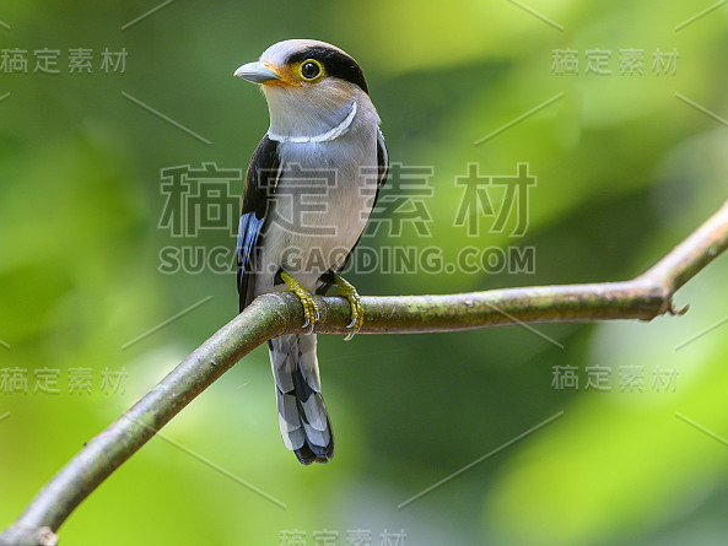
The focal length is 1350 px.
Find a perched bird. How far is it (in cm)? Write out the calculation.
Pixel: (308, 212)
Endpoints: (297, 455), (316, 43)
Apparent size = sqrt((316 - 297)^2 + (455 - 43)^2) = 412 px
Physical size: about 15.0 cm
Distance from the camera = focal length * physical size / apparent size = 1350 * 15.0 / 412 = 49.2 cm
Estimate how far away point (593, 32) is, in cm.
59.6
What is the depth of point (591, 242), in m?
0.586
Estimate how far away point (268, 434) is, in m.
0.549
